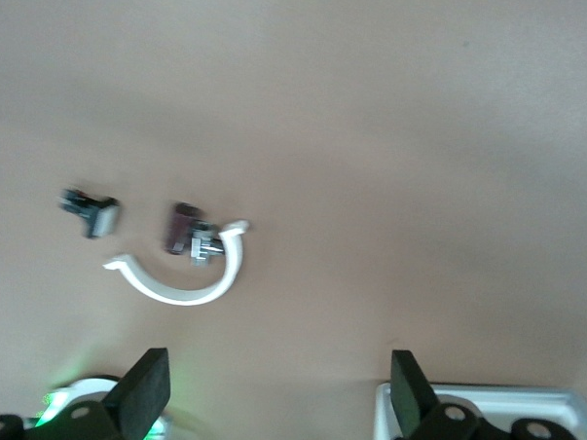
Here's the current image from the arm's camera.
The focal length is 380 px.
(1) Which one is deeper in the image, the surface at <475, 304> or the surface at <344, 411>?
Solution: surface at <344, 411>
(2) how much deeper in the frame is the surface at <487, 136> than the surface at <67, 431>
Give it in centimetres.
Solution: 30.1
(3) Compute the depth of the surface at <428, 152> in camera coordinates. Give it in centimetres.
Solution: 41.1
(4) How do the surface at <323, 225> and the surface at <46, 364> compare, which is closer to the camera?
Solution: surface at <323, 225>
